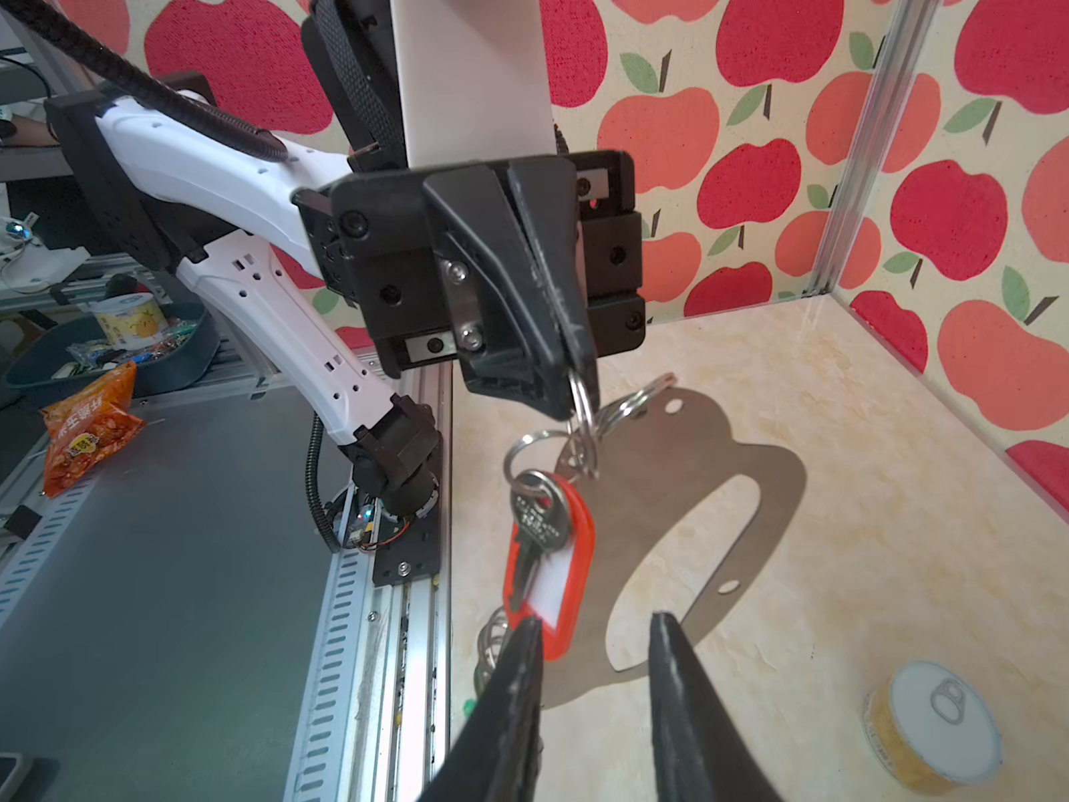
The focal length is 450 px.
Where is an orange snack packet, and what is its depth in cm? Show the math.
Location: (90, 424)
Edge pixels: (72, 396), (106, 457)
Size in pixels = √((106 - 72)² + (457 - 396)²) = 70 px
Real size ≈ 9.2 cm
Depth = focal length × real size / size in pixels = 450 × 9.2 / 70 = 59.1 cm
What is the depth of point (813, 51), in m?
0.65
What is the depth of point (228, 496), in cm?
57.8
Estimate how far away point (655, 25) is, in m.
0.58
